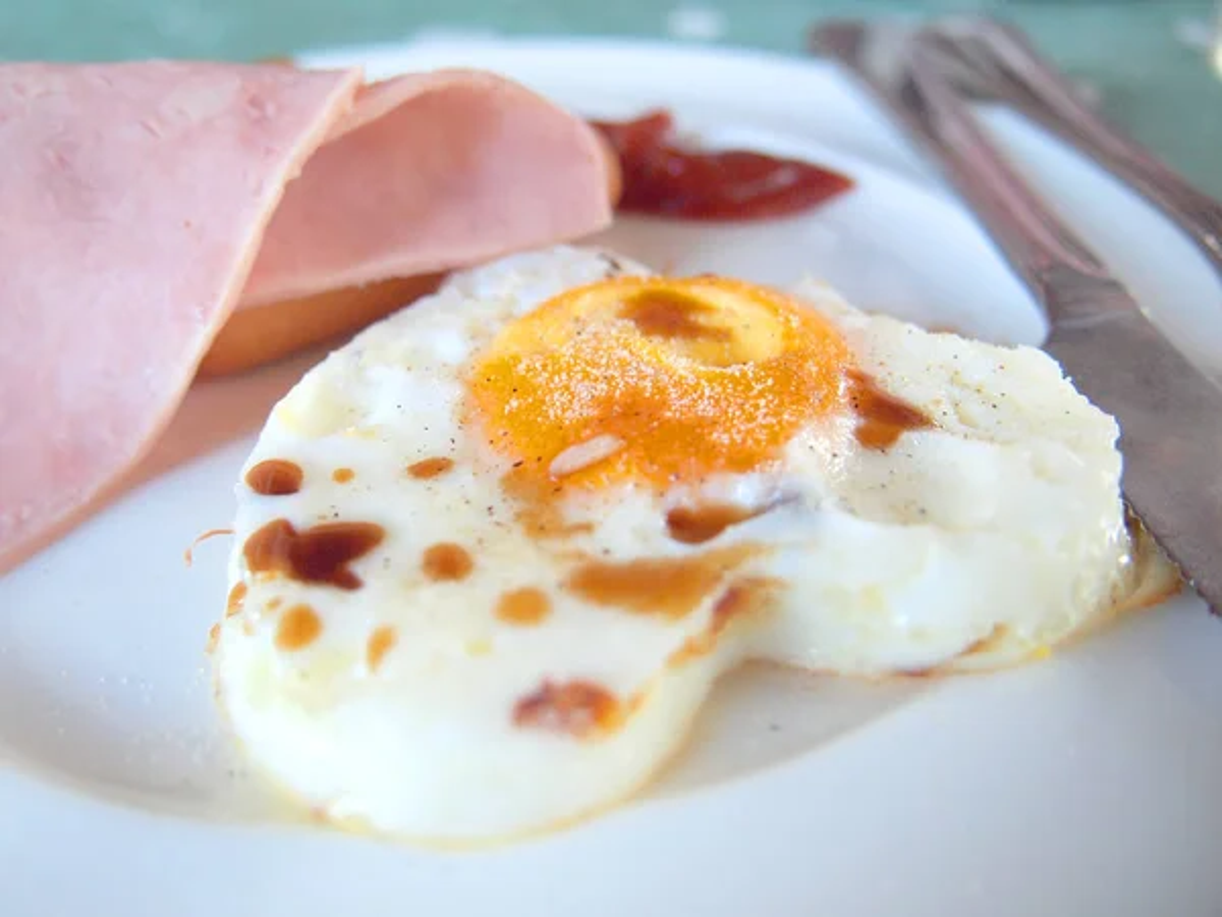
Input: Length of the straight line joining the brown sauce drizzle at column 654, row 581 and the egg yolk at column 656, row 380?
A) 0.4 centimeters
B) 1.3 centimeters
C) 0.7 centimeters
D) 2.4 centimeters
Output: D)
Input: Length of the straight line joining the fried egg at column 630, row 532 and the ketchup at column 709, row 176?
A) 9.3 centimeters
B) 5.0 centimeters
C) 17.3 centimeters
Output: A)
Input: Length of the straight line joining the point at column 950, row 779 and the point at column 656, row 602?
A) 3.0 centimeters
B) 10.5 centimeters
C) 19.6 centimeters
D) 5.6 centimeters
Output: A)
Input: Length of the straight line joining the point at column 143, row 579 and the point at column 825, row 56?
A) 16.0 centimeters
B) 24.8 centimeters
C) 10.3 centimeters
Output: A)
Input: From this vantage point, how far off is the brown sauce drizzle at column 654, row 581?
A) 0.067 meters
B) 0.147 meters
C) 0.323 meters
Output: B)
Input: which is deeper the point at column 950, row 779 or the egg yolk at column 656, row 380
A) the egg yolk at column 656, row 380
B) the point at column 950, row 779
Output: A)
